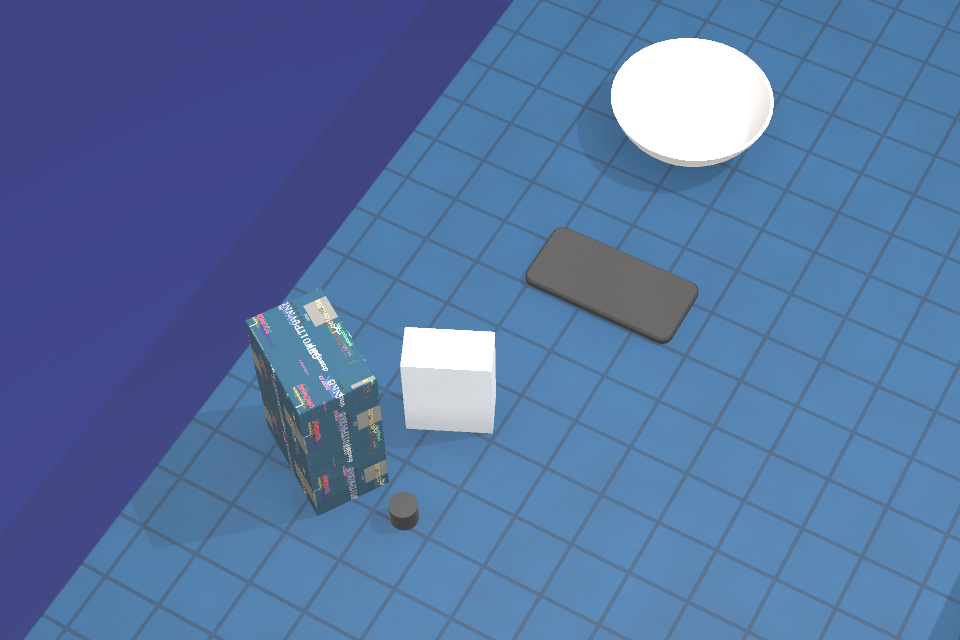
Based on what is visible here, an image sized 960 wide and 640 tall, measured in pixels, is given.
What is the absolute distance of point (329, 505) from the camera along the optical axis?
1474mm

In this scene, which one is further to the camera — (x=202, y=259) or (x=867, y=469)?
(x=202, y=259)

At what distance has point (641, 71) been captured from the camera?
170.4 cm

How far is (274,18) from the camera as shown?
8.667ft

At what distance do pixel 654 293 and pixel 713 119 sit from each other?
8.29 inches

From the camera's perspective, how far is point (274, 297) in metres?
2.363

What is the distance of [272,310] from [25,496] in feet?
3.009

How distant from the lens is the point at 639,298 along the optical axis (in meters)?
1.584

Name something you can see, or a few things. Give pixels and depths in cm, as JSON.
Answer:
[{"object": "box", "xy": [448, 379], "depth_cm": 145.5}, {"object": "cap", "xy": [403, 510], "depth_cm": 145.5}]

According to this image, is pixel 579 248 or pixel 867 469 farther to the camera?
pixel 579 248

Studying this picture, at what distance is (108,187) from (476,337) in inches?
45.07

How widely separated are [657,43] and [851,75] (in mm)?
192

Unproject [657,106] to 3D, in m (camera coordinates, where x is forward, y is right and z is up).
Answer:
(1.711, 0.166, 0.199)

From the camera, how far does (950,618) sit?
141.9 cm

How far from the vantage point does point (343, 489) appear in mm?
1465

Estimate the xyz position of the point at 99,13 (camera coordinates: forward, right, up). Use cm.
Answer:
(265.3, -55.0, 44.3)

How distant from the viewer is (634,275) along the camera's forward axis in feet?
5.242
